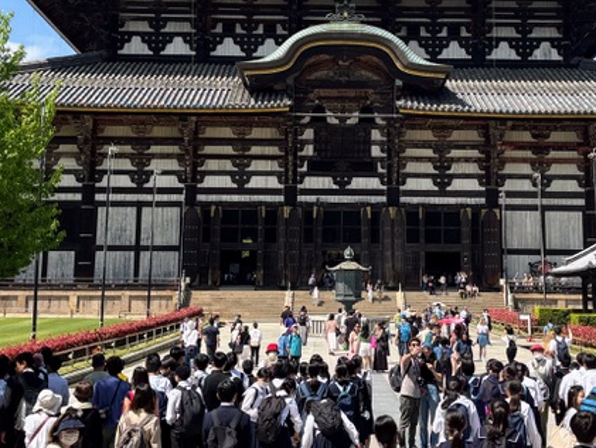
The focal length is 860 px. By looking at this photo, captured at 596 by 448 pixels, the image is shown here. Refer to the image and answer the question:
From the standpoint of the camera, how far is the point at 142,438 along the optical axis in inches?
367

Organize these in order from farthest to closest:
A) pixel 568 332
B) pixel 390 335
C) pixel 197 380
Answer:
pixel 390 335 > pixel 568 332 > pixel 197 380

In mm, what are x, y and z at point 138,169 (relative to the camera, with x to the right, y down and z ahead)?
(-7454, -2646, 40969)

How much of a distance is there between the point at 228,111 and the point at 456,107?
10.3 m

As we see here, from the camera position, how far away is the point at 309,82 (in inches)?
1580

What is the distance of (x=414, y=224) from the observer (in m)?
41.1

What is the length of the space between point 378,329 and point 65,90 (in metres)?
20.7

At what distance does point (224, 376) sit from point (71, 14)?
40.2 metres

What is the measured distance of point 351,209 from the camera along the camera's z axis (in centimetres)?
4120

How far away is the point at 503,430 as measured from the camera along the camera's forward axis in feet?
26.8

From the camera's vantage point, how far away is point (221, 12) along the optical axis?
148 feet

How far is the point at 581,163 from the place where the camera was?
40.4 metres

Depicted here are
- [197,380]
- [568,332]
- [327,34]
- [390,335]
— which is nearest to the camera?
[197,380]

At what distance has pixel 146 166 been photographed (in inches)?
1618

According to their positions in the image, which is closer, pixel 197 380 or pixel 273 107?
pixel 197 380

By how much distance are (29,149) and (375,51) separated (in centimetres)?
2472

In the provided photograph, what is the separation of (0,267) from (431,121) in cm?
2753

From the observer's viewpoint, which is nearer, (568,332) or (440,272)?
(568,332)

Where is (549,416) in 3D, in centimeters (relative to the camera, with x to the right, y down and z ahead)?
(404, 303, 1392)

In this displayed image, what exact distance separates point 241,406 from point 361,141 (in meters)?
31.2

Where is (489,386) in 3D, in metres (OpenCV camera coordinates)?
(2.52, 2.09, 11.42)

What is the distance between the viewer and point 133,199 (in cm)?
4097

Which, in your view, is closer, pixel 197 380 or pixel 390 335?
pixel 197 380
